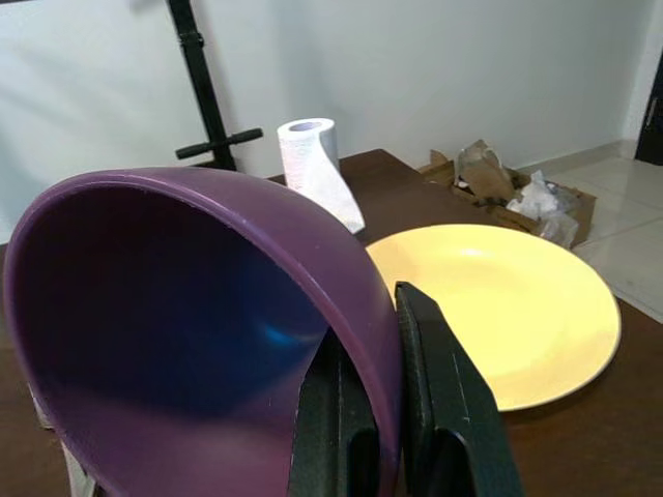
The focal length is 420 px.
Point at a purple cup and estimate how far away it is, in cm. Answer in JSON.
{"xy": [146, 382], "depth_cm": 12.0}
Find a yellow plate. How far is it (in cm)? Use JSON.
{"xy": [532, 315], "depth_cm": 30.8}
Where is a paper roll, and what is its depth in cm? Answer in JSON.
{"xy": [307, 140], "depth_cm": 47.0}
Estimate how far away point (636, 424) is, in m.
0.232
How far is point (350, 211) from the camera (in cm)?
45.1
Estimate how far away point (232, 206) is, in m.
0.064
